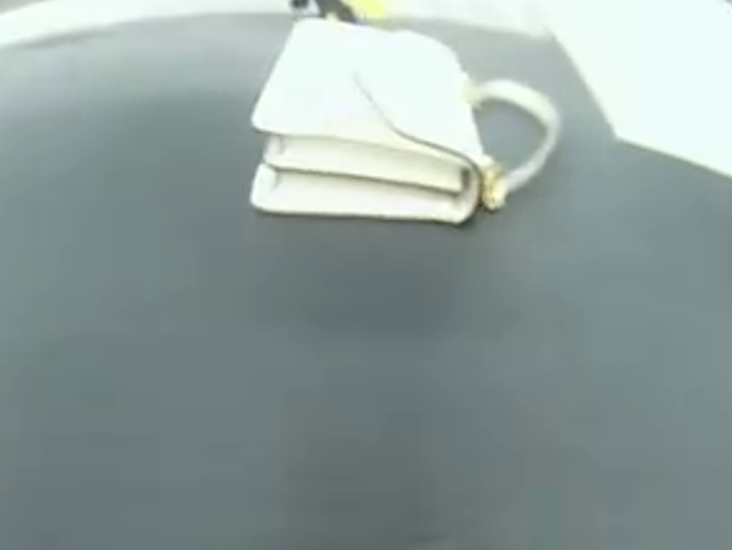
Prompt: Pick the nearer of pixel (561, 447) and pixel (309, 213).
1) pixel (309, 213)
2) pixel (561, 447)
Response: 2

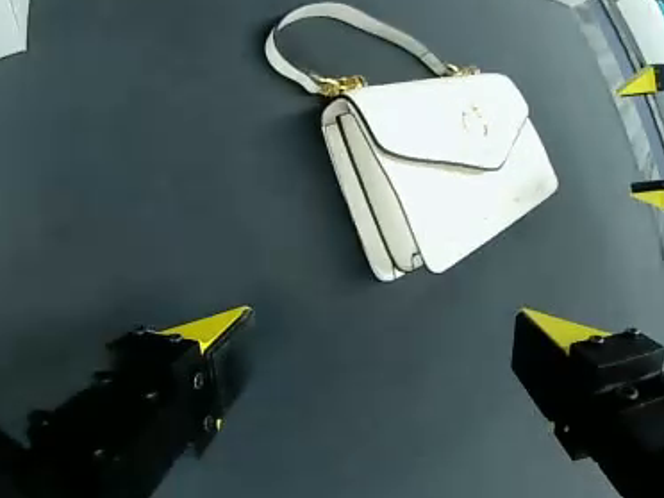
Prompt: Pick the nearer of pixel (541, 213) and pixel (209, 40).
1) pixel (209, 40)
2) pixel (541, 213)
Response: 1

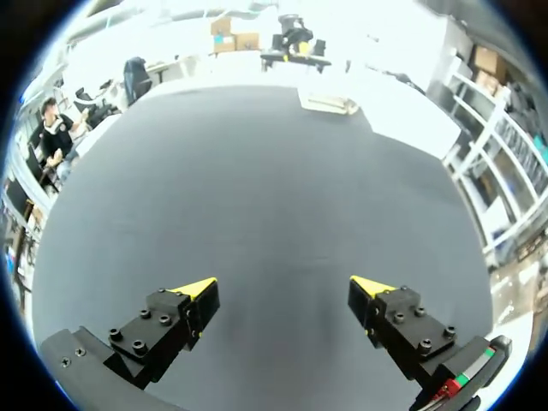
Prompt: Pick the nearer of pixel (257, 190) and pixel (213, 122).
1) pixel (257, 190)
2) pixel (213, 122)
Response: 1

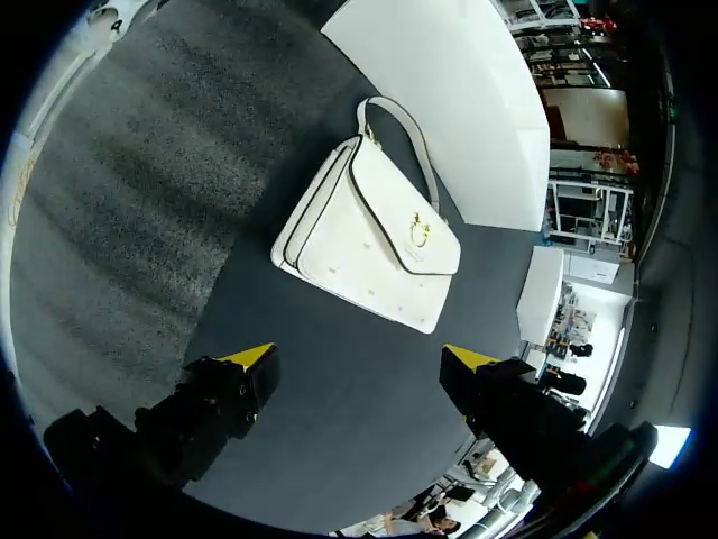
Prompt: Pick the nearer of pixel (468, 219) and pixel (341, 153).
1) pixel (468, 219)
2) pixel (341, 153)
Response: 2

